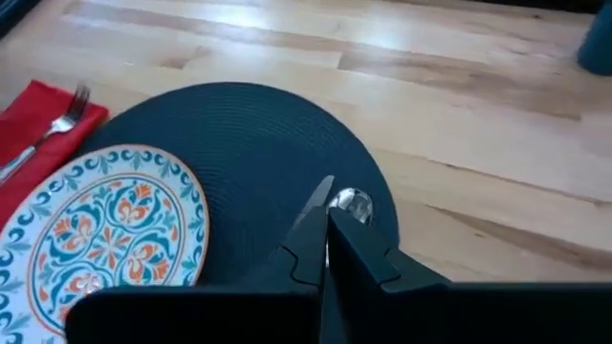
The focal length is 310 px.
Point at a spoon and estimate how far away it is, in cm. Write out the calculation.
Pixel: (351, 200)
Edge pixels: (335, 196), (372, 211)
Size in the image = sqrt((372 - 335)^2 + (211 - 196)^2) = 40 px
Physical size ≈ 3.4 cm
Distance = focal length * physical size / size in the image = 310 * 3.4 / 40 = 26.4 cm
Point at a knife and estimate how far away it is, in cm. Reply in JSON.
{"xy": [321, 195], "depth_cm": 29.7}
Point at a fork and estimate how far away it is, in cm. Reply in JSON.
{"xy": [67, 120], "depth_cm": 36.9}
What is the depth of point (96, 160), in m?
0.323
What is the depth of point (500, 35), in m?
0.367
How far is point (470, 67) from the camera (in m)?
0.351
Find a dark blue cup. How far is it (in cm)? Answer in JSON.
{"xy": [596, 49], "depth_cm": 31.8}
